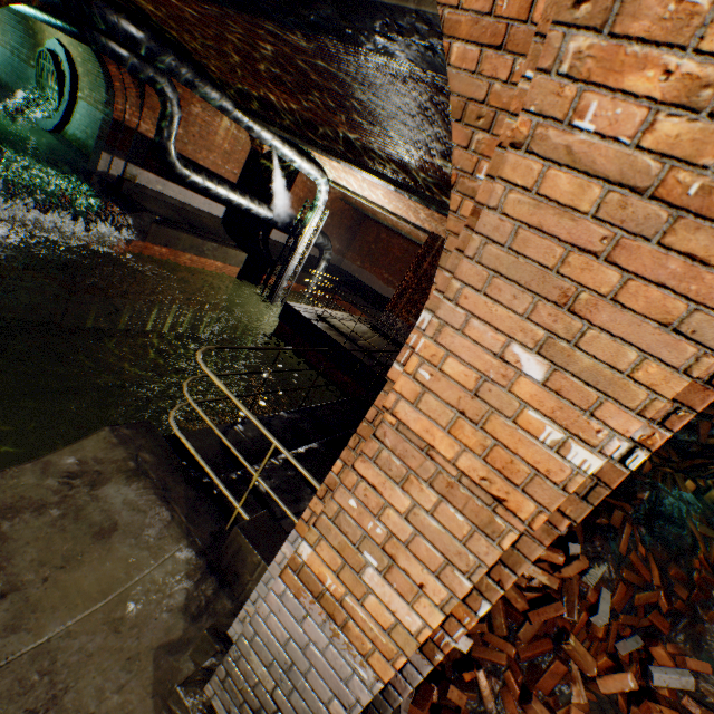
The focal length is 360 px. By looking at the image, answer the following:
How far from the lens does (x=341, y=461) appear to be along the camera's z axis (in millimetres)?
1969

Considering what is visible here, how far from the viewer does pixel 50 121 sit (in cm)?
1462

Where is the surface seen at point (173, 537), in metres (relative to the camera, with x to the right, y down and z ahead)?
(-1.50, 1.48, 2.93)

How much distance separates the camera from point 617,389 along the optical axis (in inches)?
40.4

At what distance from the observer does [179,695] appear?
80.0 inches

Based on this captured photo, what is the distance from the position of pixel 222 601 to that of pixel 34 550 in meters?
1.41

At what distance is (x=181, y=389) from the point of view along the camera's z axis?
13.5 m

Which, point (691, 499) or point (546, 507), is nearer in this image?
point (546, 507)

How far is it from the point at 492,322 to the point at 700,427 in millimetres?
5906

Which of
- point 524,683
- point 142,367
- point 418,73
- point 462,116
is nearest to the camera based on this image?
point 462,116

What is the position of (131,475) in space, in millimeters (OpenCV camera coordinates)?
(-2032, 1069, 3211)

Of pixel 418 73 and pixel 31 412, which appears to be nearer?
pixel 418 73

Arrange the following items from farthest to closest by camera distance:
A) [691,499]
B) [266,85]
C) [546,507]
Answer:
[266,85] → [691,499] → [546,507]

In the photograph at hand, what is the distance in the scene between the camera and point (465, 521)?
1.37 meters

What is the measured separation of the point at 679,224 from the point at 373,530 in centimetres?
145

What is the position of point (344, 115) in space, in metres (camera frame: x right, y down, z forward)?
(-0.23, -4.39, 6.49)

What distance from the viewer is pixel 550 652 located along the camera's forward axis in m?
3.02

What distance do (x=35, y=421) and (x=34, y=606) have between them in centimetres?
976

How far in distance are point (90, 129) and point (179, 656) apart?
58.8ft

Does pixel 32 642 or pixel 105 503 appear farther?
pixel 105 503

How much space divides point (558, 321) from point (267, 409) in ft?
41.1

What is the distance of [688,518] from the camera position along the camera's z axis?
393cm

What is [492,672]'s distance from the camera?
2883mm
